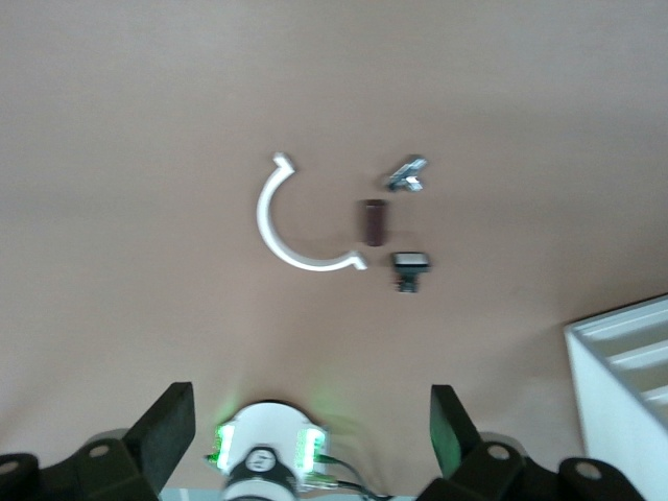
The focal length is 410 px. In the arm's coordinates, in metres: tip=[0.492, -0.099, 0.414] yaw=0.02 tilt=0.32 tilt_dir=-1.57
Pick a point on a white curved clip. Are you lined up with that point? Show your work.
White curved clip: at (351, 258)
Going straight down, the gripper lands at: (330, 178)
Offset right in the picture ≈ 0.028 m
Offset up in the picture ≈ -0.115 m
Picture right, in the arm's axes = (cos(yaw), sin(yaw)) = (cos(0.02), sin(0.02)) = (1.000, 0.020)
Picture up, in the arm's axes = (-sin(yaw), cos(yaw)) = (-0.020, 1.000)
Move = offset right × picture right + offset up × picture up = 0.028 × (1.000, 0.020) + (-0.115) × (-0.020, 1.000) = (0.030, -0.114) m
Goal = tip + move = (0.492, -0.099) + (0.030, -0.114) = (0.522, -0.213) m
Distance to move = √(0.030² + (-0.114)²) = 0.118 m
Lined up (within 0.02 m)? 0.118 ≥ 0.02, so no
